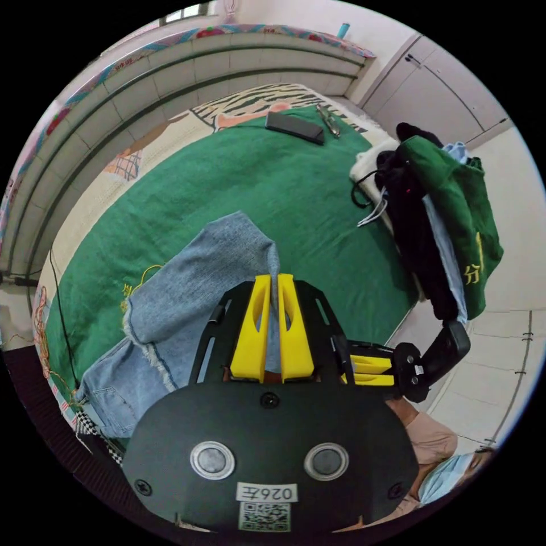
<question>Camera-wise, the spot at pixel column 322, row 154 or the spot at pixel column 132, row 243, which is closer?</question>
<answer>the spot at pixel column 132, row 243</answer>
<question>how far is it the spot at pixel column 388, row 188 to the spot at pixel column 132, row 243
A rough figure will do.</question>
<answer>23 inches</answer>
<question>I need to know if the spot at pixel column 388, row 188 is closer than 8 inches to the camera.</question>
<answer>no</answer>
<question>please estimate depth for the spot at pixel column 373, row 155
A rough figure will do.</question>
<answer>13 inches</answer>
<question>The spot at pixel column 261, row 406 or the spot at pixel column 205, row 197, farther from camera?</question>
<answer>the spot at pixel column 205, row 197</answer>
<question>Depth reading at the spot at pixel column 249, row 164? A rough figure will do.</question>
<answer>12 inches</answer>
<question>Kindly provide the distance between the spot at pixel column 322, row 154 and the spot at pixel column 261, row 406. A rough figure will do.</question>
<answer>19 inches</answer>
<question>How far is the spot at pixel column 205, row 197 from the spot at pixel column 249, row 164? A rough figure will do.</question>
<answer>5 inches</answer>
